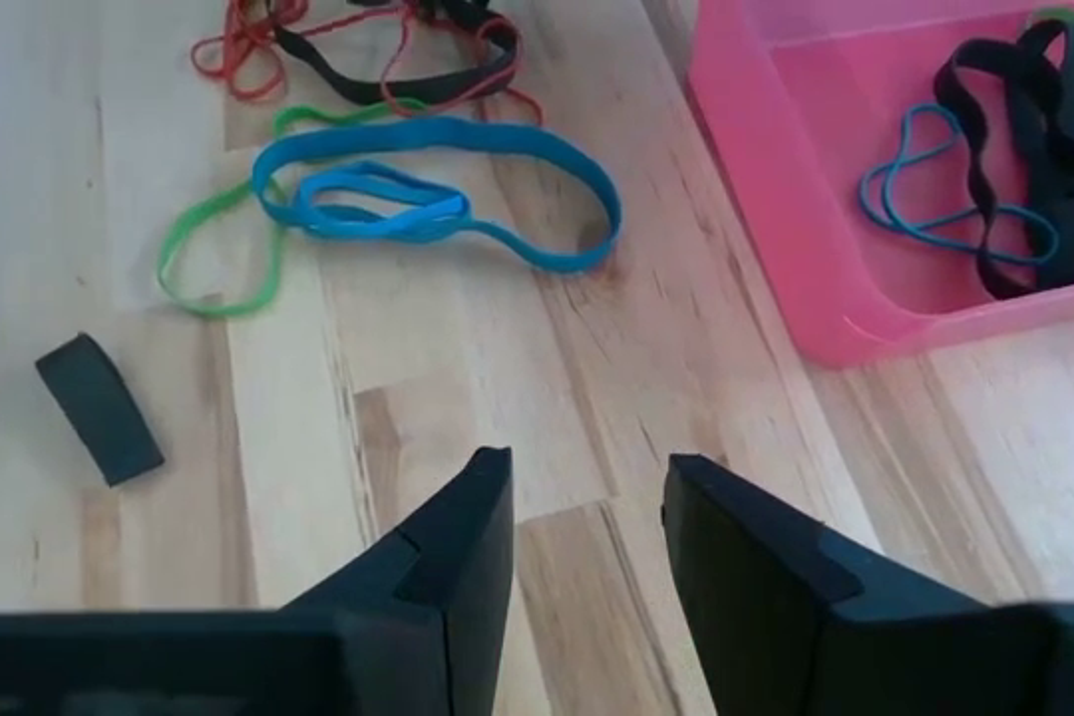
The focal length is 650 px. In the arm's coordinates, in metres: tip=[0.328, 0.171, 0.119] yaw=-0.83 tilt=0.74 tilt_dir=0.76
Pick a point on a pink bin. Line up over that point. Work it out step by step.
Pink bin: at (812, 68)
Going straight down, the gripper lands at: (568, 547)
Error right in the picture ≈ 0.124 m
Error up in the picture ≈ 0.229 m
Picture right, in the arm's axes = (cos(yaw), sin(yaw)) = (cos(-0.83), sin(-0.83)) = (0.675, -0.738)
Picture up, in the arm's axes = (-sin(yaw), cos(yaw)) = (0.738, 0.675)
Move = error right * picture right + error up * picture up = 0.124 * (0.675, -0.738) + 0.229 * (0.738, 0.675) = (0.253, 0.063) m
New position = tip + move = (0.328, 0.171) + (0.253, 0.063) = (0.581, 0.234) m
Length of the move = sqrt(0.253^2 + 0.063^2) = 0.261 m
Lined up to begin with (within 0.02 m)? 0.261 >= 0.02, so no
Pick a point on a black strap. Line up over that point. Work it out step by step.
Black strap: at (436, 90)
Going straight down, the gripper lands at: (568, 547)
Error right in the picture ≈ -0.058 m
Error up in the picture ≈ 0.201 m
Picture right, in the arm's axes = (cos(yaw), sin(yaw)) = (cos(-0.83), sin(-0.83)) = (0.675, -0.738)
Picture up, in the arm's axes = (-sin(yaw), cos(yaw)) = (0.738, 0.675)
Move = error right * picture right + error up * picture up = -0.058 * (0.675, -0.738) + 0.201 * (0.738, 0.675) = (0.109, 0.178) m
New position = tip + move = (0.328, 0.171) + (0.109, 0.178) = (0.437, 0.349) m
Length of the move = sqrt(0.109^2 + 0.178^2) = 0.209 m
Lined up to begin with (within 0.02 m)? 0.209 >= 0.02, so no
